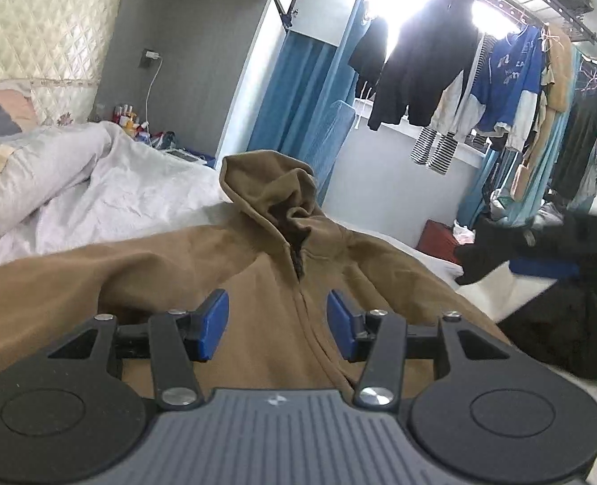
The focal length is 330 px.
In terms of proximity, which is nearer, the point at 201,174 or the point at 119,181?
the point at 119,181

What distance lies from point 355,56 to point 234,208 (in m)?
1.680

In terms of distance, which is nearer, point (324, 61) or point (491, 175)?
point (491, 175)

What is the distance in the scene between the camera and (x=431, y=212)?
2621 millimetres

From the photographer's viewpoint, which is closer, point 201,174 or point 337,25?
point 201,174

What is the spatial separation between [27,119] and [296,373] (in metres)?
0.839

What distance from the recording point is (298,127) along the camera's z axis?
2.302m

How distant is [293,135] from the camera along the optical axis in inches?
91.46

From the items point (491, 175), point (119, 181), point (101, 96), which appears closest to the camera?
point (119, 181)

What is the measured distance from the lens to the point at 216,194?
81.7 cm

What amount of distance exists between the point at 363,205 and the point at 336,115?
105.5 cm

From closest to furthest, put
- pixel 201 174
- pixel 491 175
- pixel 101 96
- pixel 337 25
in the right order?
1. pixel 201 174
2. pixel 101 96
3. pixel 491 175
4. pixel 337 25

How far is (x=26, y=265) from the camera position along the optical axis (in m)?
0.255

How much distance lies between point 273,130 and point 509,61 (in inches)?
65.76

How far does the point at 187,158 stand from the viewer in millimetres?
1388

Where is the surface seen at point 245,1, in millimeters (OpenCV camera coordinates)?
(-237, -1132, 1266)

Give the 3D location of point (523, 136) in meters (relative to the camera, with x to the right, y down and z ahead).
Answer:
(1.080, -0.477, 1.272)

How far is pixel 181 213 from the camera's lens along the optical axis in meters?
0.669

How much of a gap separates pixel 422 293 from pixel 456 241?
6.005ft

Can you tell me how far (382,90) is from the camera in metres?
1.483

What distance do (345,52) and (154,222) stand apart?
2.031 meters

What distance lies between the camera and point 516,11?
156.0cm

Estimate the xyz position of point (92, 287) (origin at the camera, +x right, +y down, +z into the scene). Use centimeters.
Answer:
(-17.2, 4.1, 24.2)
